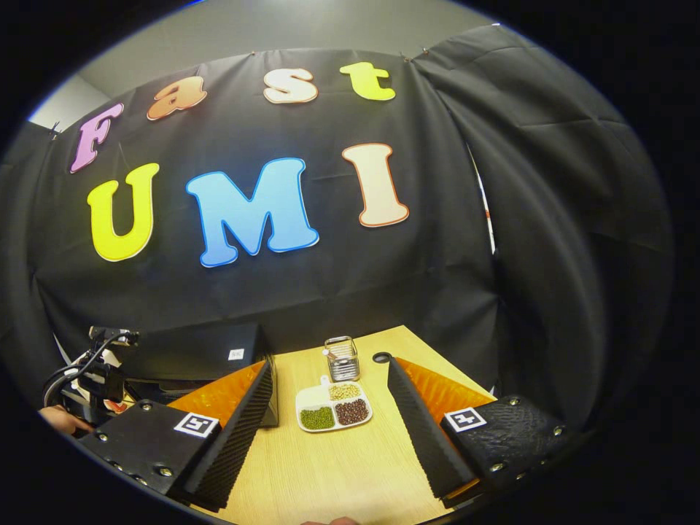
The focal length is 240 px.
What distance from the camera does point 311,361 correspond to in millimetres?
652

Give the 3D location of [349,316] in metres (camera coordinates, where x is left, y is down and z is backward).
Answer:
(-0.001, 0.205, -0.762)

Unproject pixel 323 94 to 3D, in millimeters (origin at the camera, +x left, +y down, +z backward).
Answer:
(73, -705, -650)

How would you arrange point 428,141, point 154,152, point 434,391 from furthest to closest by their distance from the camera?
1. point 428,141
2. point 154,152
3. point 434,391

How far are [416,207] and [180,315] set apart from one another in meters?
0.893

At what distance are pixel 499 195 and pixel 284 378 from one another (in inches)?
39.07

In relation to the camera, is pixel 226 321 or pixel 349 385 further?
pixel 226 321

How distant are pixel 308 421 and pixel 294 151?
83.5 cm

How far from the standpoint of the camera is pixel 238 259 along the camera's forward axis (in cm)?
63.7

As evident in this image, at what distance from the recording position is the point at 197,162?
1.789 feet

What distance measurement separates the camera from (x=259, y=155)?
0.615 m

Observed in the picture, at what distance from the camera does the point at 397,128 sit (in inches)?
28.84

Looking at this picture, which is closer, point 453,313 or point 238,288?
point 238,288

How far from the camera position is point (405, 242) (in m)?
0.785

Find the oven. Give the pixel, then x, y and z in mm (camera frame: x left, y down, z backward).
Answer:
(198, 354), at (332, 234, -407)

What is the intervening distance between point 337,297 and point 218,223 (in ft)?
1.486

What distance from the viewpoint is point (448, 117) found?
74.6 centimetres

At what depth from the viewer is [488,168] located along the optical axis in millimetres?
711

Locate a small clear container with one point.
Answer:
(343, 359)
